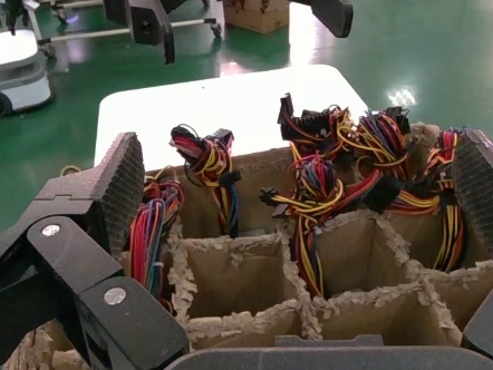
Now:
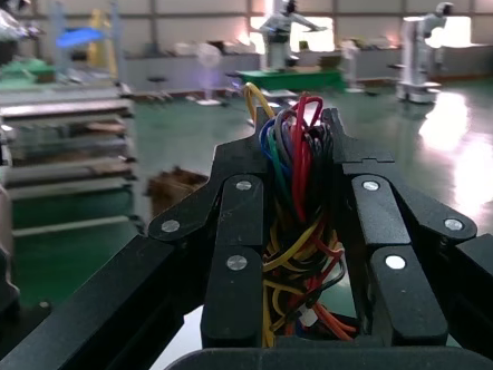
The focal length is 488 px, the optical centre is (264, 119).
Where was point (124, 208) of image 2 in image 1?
[199, 13]
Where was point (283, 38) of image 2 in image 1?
out of view
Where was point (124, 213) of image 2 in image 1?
[200, 17]
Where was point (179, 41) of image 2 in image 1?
out of view
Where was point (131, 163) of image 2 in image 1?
out of view
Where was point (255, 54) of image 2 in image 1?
out of view
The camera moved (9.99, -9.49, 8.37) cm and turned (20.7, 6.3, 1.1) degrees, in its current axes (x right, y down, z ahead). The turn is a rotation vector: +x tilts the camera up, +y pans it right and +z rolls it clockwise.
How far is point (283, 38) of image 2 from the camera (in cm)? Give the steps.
In image 1: out of view, so can't triangulate
Estimated depth ≈ 648.6 cm
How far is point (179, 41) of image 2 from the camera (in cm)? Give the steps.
In image 1: out of view, so can't triangulate
Estimated depth ≈ 756.1 cm
